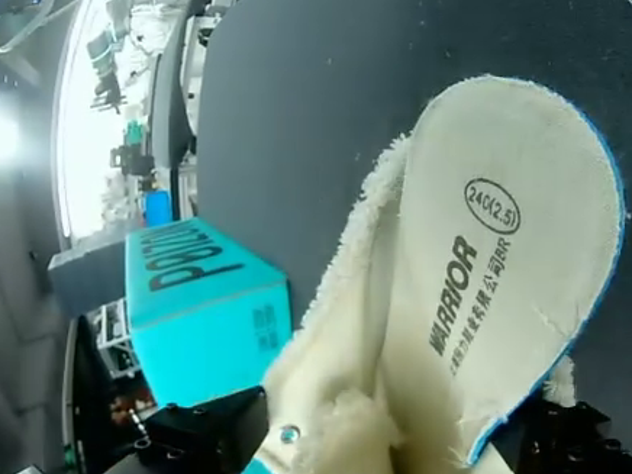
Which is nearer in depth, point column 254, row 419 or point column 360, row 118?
Point column 254, row 419.
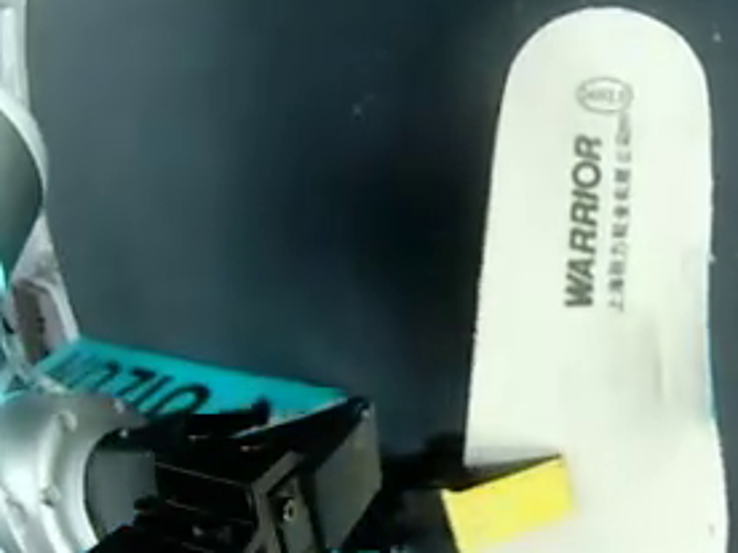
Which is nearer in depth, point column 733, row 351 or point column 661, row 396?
Point column 661, row 396.
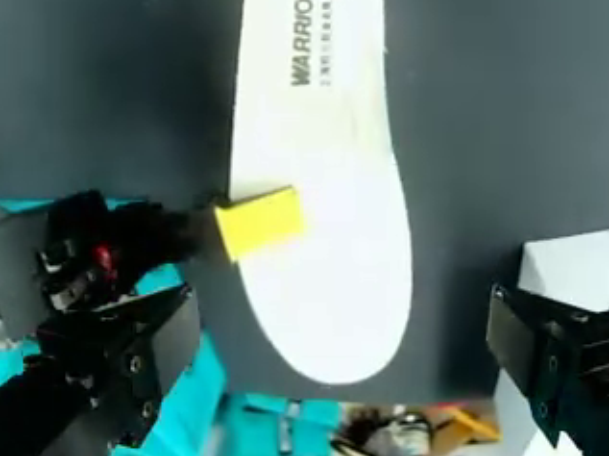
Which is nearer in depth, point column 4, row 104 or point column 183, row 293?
Point column 183, row 293.
